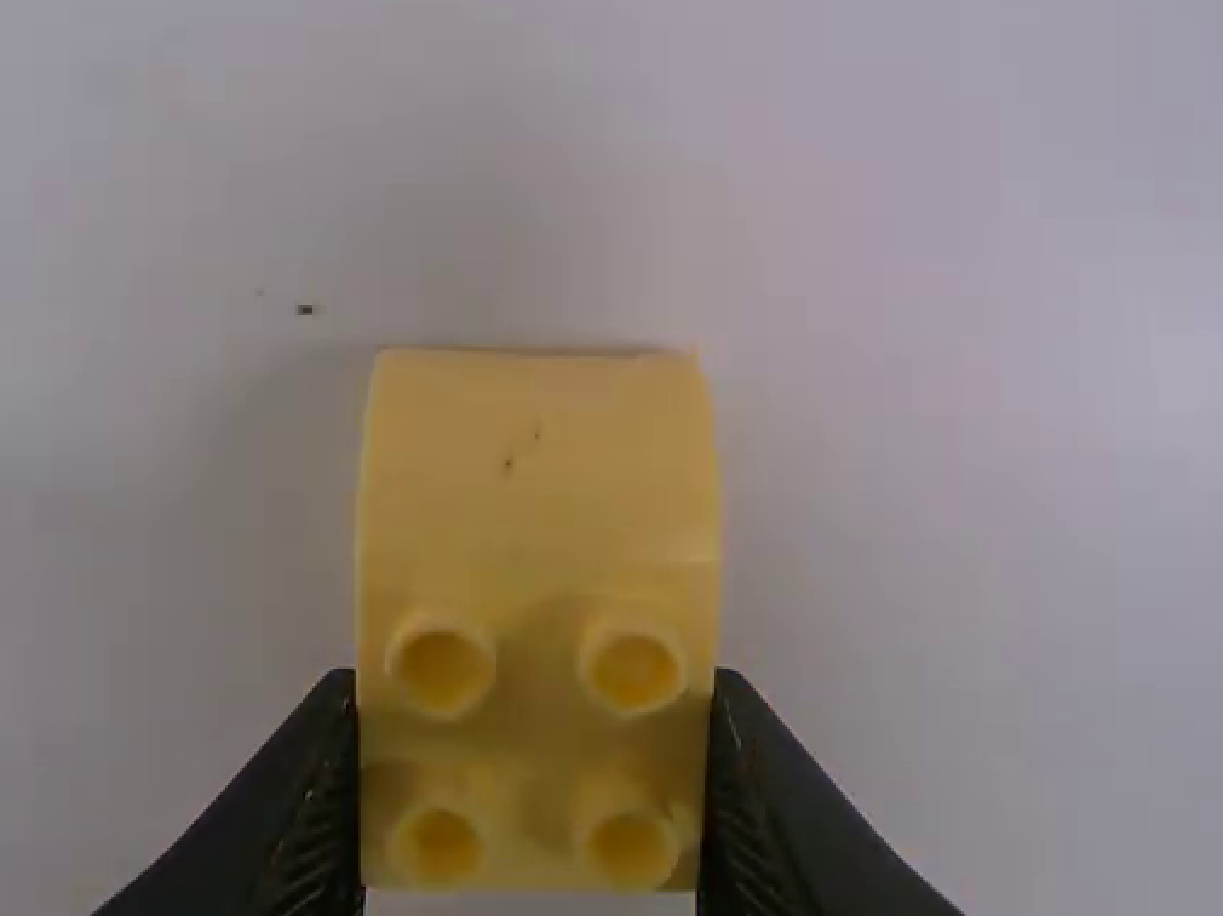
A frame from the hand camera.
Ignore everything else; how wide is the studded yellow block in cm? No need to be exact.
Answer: Around 3 cm.
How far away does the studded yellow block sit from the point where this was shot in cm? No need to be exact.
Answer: Around 8 cm.
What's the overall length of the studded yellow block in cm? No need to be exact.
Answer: Around 5 cm.
